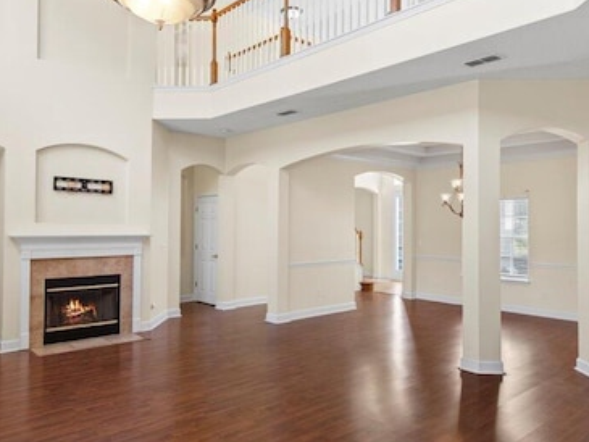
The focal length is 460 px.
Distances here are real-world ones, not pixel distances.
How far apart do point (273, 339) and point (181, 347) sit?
1310 millimetres

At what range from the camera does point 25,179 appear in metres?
5.94

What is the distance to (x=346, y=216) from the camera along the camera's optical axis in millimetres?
9041

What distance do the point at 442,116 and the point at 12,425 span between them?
17.4 ft

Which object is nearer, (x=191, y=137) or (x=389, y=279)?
(x=191, y=137)

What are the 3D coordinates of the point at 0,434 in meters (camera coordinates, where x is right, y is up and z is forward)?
(-2.26, -1.64, 3.43)

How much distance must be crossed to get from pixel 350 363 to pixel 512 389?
1697 mm

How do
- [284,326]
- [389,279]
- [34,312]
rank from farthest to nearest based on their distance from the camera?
1. [389,279]
2. [284,326]
3. [34,312]

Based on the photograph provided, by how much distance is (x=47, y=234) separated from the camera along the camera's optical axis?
5.99 metres

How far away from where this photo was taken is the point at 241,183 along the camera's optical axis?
9.12 meters

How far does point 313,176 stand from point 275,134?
3.78 feet

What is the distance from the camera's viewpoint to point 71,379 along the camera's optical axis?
4716mm

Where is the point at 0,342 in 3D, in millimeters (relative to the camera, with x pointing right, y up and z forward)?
(-3757, -1556, 5710)

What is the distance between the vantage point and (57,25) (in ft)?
20.7

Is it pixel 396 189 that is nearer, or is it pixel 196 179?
pixel 196 179

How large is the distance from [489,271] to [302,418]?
2.67m

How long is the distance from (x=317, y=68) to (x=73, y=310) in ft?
15.3

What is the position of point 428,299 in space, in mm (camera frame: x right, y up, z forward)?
(2909, -1711, 10104)

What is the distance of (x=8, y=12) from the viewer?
19.1 ft

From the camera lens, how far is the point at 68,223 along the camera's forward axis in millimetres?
6348

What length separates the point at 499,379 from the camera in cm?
489

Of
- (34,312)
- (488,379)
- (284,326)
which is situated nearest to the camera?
(488,379)

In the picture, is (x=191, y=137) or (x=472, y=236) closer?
(x=472, y=236)
